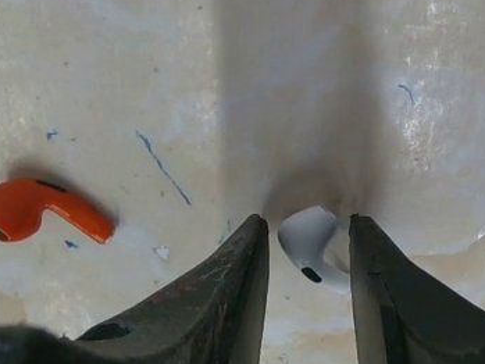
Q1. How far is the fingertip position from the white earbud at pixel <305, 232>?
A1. around 0.1in

